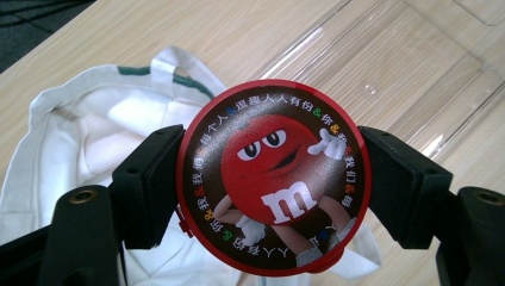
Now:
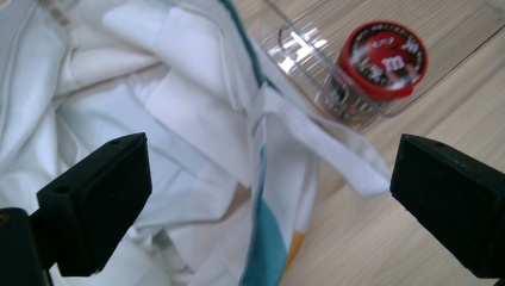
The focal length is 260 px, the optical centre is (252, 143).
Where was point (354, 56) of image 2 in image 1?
hidden
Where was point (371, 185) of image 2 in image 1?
[359, 270]
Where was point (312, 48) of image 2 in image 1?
hidden
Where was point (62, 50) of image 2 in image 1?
[76, 147]
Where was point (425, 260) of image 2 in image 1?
out of view
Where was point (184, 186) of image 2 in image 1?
[197, 258]
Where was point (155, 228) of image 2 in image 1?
out of view
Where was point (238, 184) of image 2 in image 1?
hidden
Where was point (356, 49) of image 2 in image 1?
hidden
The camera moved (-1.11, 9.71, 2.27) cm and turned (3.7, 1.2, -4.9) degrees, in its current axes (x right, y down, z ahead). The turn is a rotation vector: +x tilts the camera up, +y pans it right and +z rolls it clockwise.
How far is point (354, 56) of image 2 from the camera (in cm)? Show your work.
In image 1: hidden, so can't triangulate
Estimated depth ≈ 20.0 cm
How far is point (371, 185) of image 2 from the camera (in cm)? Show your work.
In image 1: (359, 270)
Lens distortion: small
With the camera's turn undone = (359, 270) rotated by (-3.7, -1.2, 4.9) degrees = (344, 299)
Parallax in y = 299 − 185 = 114 px
Pixels from centre = 299 − 143 = 156 px
Depth = (focal length × move down − pixels from centre × move ahead) / parallax = (260 × 9.71 − 156 × 2.27) / 114 = (2524.6 − 354.12) / 114 = 2170.48 / 114 = 19.0 cm
